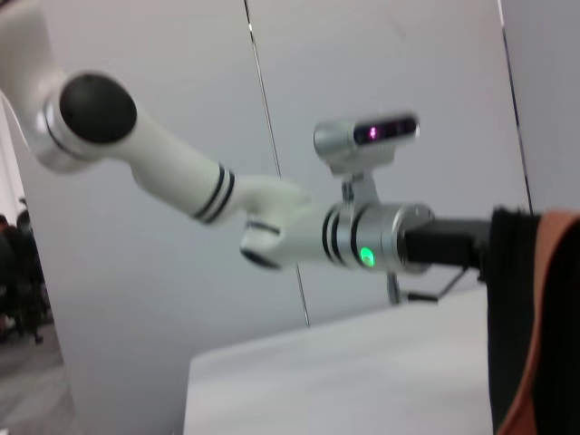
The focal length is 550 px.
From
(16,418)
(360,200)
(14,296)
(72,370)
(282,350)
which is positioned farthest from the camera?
(14,296)

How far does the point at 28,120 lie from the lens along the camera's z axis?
17.03 inches

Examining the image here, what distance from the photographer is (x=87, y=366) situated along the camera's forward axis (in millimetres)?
867

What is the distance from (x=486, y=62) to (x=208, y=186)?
0.606 m

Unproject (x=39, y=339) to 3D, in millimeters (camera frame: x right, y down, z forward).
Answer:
(-1921, 903, 4148)

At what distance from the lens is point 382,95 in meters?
0.886

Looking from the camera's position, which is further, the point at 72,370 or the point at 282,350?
the point at 72,370

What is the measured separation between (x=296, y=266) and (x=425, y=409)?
1.331 feet

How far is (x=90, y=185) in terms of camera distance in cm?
85.0

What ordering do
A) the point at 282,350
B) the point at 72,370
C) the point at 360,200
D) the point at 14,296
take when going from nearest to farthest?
1. the point at 360,200
2. the point at 282,350
3. the point at 72,370
4. the point at 14,296

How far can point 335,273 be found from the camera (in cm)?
89.6

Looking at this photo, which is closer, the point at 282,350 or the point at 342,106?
the point at 282,350

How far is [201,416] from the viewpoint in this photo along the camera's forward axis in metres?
0.601

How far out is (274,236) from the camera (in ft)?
1.708

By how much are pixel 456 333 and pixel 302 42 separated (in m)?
0.494

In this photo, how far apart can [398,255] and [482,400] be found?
0.648 feet

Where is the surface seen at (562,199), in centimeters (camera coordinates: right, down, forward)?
(41.6, -3.0, 86.6)

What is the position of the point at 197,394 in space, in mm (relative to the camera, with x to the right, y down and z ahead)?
(-120, 213, 667)

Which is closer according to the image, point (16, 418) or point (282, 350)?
point (282, 350)

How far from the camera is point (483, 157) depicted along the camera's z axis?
0.912m

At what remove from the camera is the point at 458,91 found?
35.40 inches

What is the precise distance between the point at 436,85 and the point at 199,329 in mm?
548

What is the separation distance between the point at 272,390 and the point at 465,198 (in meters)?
0.476
